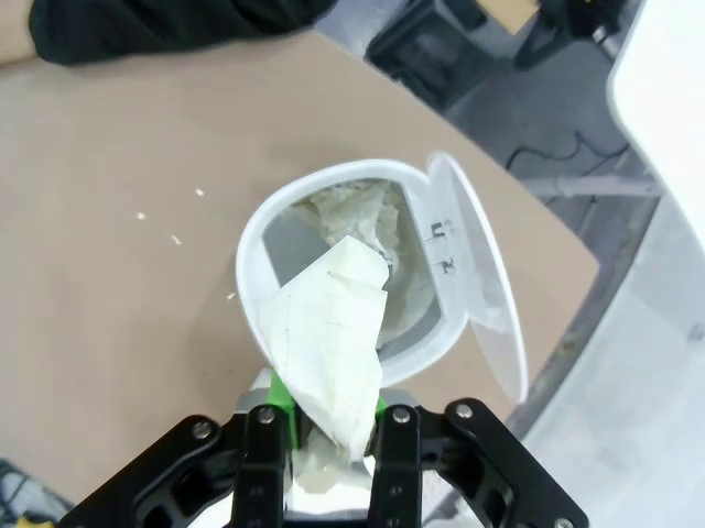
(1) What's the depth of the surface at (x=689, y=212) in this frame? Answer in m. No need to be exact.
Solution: Roughly 0.43 meters
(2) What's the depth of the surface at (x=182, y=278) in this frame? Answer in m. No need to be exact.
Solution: Roughly 0.33 meters
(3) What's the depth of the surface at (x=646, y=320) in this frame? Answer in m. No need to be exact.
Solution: Roughly 1.24 meters
